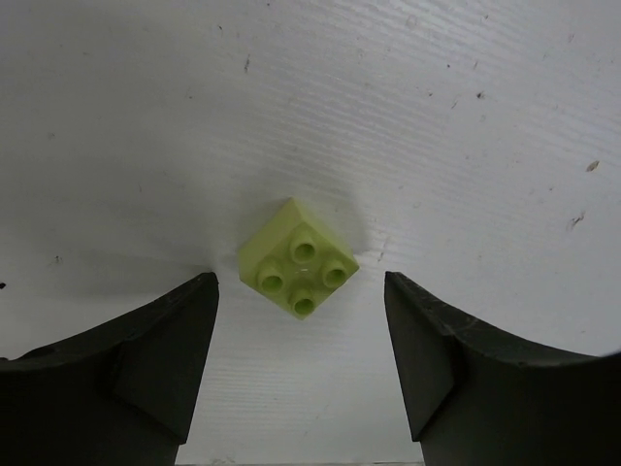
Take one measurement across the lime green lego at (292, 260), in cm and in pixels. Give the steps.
True size ≈ 3.5 cm
Edge pixels: (261, 229), (328, 296)
Size in the image = √((328 − 261)² + (296 − 229)²) = 95 px
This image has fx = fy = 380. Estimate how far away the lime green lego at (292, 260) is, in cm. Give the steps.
Depth = focal length × true size / size in the image = 380 × 3.5 / 95 = 14.0 cm
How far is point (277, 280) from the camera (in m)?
0.135
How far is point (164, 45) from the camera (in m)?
0.110
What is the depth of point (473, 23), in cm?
12.6
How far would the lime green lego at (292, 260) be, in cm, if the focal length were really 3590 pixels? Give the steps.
Depth = focal length × true size / size in the image = 3590 × 3.5 / 95 = 132.3 cm
